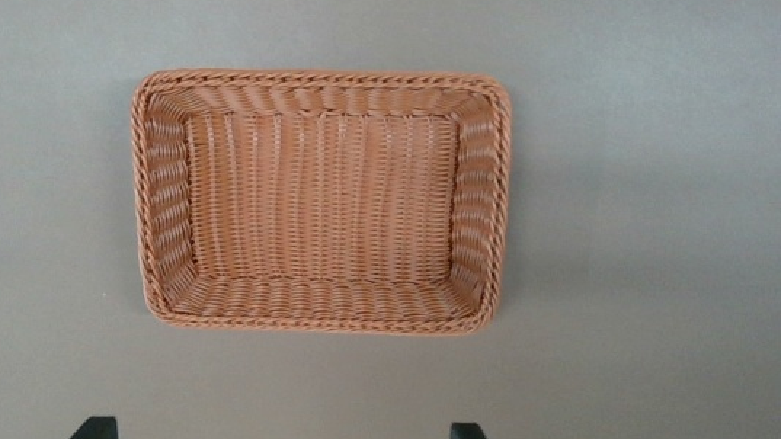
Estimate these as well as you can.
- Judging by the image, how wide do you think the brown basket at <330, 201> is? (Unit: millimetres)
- roughly 244 mm
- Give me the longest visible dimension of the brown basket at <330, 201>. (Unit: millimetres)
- roughly 345 mm
